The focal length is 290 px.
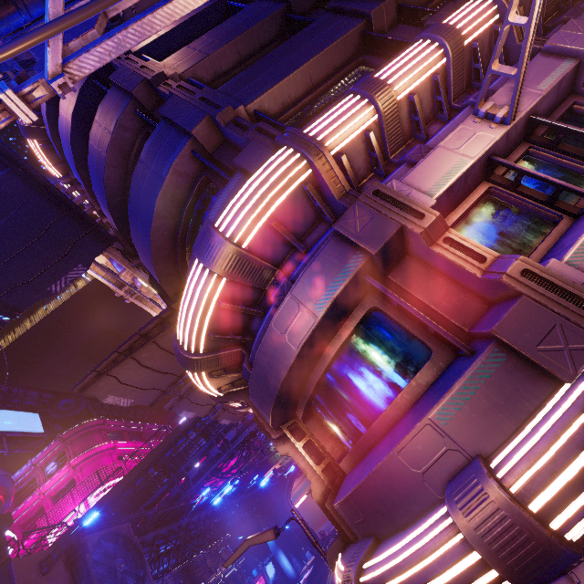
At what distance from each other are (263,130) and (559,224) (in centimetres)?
497

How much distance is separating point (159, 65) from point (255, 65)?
9.76 ft

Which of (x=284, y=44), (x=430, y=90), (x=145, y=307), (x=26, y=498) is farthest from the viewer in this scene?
(x=26, y=498)

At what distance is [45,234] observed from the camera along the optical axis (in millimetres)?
8812

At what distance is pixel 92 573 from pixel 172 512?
8.59 metres

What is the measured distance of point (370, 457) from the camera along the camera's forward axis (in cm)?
408

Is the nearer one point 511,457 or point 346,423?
point 511,457

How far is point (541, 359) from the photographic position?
9.19 ft

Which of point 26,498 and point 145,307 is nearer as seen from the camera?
point 145,307

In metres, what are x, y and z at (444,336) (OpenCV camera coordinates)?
(1.80, 0.52, 3.43)

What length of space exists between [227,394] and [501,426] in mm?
5924

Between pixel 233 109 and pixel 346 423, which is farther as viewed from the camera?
pixel 233 109

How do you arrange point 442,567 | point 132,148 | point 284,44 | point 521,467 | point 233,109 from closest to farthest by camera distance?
point 521,467
point 442,567
point 233,109
point 284,44
point 132,148

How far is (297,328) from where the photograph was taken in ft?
13.9

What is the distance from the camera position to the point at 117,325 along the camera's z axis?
256 ft

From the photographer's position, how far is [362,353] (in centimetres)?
444

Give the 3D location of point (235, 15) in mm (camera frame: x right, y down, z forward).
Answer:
(-1724, -8478, 8969)

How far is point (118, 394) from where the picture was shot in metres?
10.6

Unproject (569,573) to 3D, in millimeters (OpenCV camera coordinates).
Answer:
(2758, 2794, 2898)

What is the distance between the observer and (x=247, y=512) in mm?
41844

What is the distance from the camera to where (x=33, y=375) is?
7088 centimetres

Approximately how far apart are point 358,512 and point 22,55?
8293 mm

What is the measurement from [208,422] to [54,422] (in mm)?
40645
